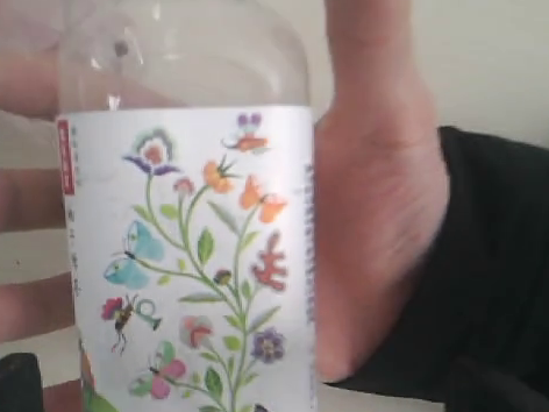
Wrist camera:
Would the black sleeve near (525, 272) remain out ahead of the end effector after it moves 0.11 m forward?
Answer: No.
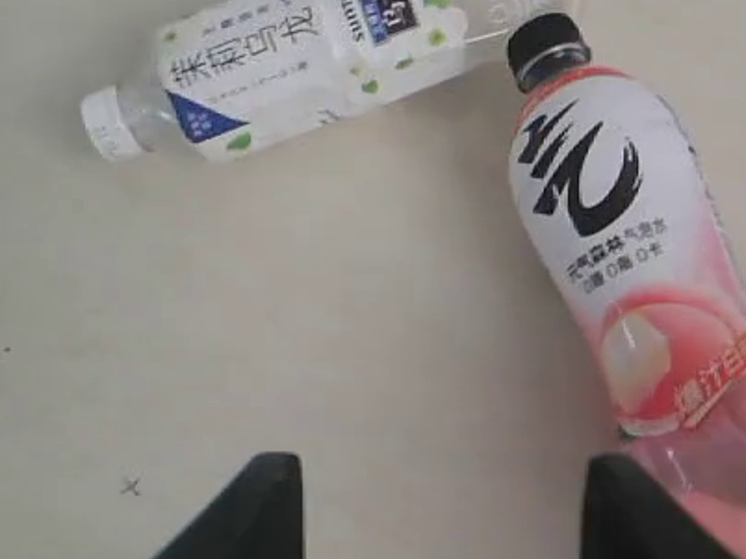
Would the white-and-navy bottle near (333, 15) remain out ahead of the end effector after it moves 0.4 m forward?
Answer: No.
